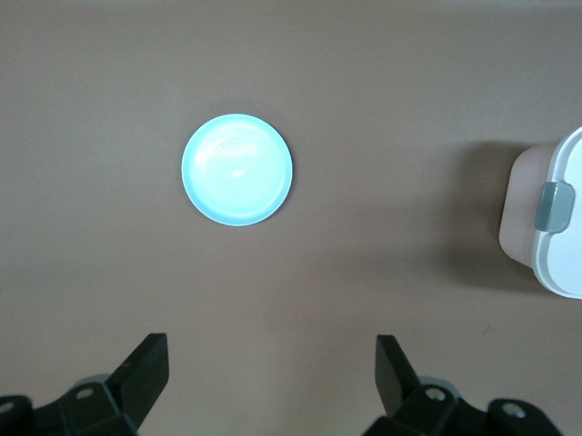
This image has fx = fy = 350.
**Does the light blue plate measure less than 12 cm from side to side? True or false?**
False

